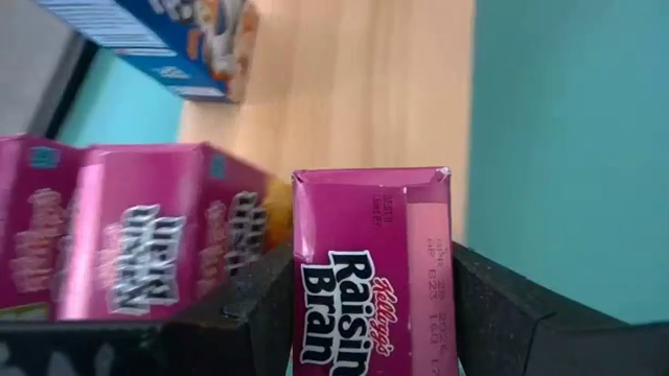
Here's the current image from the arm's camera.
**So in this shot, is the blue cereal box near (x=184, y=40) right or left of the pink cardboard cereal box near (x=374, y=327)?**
left

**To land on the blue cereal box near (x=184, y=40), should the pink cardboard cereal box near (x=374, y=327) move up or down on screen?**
up

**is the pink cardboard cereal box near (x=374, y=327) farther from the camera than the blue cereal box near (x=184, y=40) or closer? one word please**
closer

